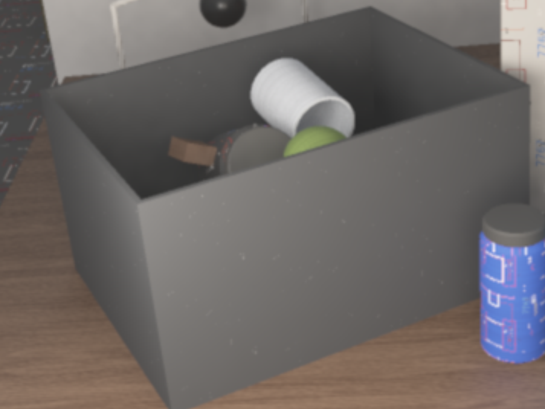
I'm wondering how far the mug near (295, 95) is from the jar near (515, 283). ~30.6 cm.
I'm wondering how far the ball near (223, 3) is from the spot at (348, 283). ~57.8 cm.
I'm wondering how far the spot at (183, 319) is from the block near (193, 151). ~21.0 cm.
